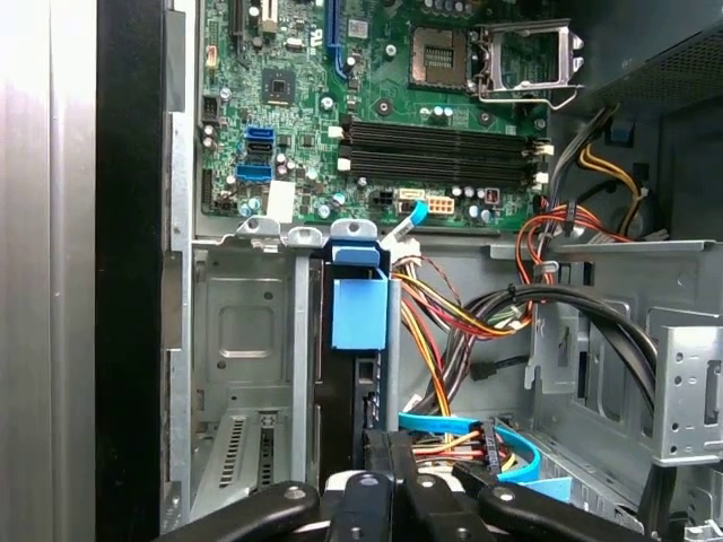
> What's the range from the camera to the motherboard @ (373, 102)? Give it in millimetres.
Approx. 307 millimetres
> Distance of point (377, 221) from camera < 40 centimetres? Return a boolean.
True
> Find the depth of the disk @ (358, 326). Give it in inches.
Approx. 6.6 inches
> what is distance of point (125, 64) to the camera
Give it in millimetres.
Approx. 133 millimetres
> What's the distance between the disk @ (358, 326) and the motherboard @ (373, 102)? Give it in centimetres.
Approx. 19.7 centimetres
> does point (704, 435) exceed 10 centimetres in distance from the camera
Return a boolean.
True
